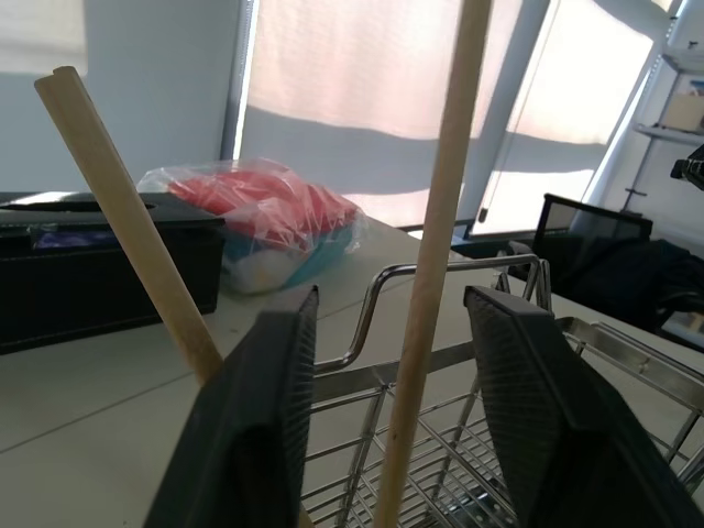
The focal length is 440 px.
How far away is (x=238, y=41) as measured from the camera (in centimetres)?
95.6

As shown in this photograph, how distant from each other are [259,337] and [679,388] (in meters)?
0.218

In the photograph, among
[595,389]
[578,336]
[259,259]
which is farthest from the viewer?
[259,259]

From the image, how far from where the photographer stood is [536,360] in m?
0.068

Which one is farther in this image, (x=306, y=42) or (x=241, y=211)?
(x=306, y=42)

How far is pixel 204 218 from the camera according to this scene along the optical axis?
0.390 meters

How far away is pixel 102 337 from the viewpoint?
1.188ft

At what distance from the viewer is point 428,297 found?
0.301 feet

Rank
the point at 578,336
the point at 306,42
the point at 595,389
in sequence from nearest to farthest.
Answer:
the point at 595,389 → the point at 578,336 → the point at 306,42

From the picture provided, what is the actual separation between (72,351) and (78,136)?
310 millimetres

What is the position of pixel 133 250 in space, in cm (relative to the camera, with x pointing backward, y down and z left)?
(-9.5, -0.3, 4.8)

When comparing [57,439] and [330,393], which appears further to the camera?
[57,439]

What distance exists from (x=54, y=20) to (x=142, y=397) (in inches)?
28.57

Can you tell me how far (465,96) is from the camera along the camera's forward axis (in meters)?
0.086

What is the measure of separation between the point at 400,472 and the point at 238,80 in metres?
1.047

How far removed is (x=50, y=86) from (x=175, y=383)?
0.924 ft

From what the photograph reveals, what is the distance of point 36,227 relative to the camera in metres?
0.308

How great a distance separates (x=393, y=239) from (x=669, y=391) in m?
0.598

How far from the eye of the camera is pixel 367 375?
0.488ft

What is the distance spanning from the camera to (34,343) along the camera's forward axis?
1.090 ft

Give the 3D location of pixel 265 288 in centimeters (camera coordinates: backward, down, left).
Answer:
(-46.7, 2.6, 9.3)

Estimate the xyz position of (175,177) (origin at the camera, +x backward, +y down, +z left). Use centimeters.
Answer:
(-50.2, -10.2, 20.5)
